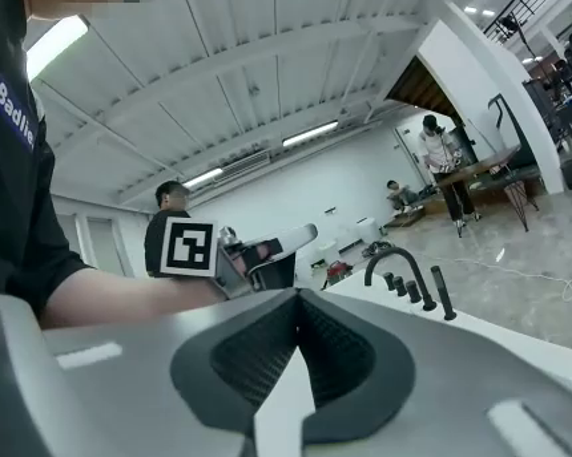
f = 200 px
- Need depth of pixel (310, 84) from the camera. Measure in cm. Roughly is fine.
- Around 255 centimetres.
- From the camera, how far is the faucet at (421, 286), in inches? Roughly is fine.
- Around 26 inches.
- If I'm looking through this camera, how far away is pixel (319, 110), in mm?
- Around 3207 millimetres.
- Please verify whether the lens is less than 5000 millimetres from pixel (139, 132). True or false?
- True.
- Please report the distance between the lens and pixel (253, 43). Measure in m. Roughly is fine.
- Around 1.49 metres.
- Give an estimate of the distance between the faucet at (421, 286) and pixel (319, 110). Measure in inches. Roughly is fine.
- Around 137 inches.
